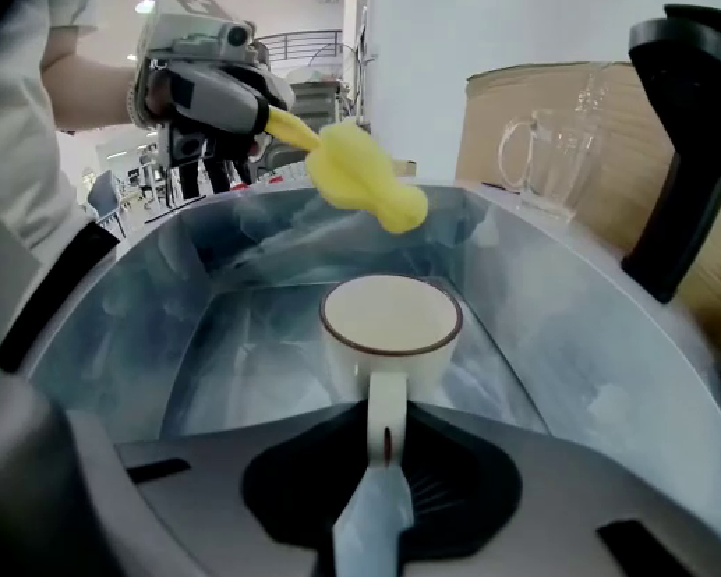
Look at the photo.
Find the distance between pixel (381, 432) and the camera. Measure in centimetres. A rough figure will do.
Roughly 9 centimetres from the viewpoint.
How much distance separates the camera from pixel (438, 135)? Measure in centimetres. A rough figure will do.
Close to 52 centimetres.
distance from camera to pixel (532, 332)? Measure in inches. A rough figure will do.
Somewhere near 6 inches.
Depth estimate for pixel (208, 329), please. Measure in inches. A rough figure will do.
Looks like 9 inches.
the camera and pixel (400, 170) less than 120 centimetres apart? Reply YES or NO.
YES.
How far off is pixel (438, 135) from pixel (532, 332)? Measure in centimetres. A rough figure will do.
I get 63 centimetres.
